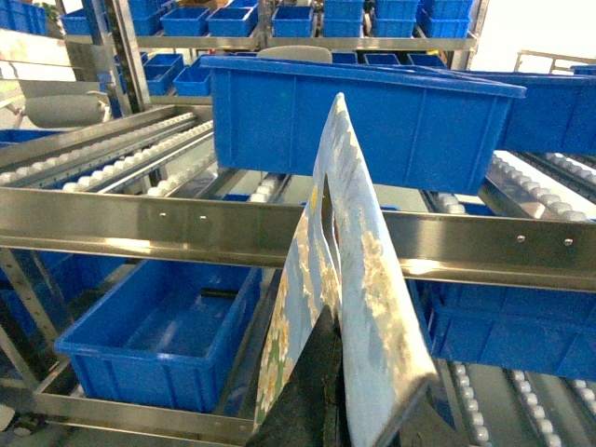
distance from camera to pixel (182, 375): 78.7 cm.
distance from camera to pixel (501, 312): 86.2 cm.
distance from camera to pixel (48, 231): 57.0 cm.
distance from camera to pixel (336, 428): 6.7 cm.
